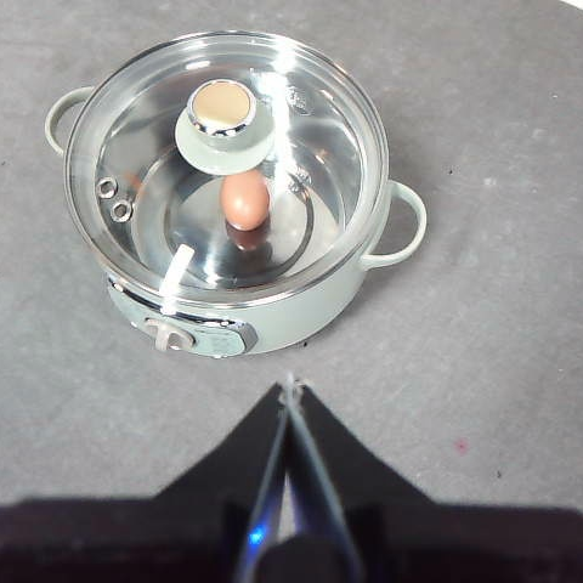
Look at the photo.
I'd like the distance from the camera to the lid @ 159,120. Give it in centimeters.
45.7
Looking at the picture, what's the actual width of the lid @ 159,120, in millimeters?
236
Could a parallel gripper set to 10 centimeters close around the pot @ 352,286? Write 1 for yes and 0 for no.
0
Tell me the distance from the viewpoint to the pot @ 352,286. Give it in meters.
0.435
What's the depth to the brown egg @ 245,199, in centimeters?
44.6
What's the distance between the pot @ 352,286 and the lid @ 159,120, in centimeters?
21.2
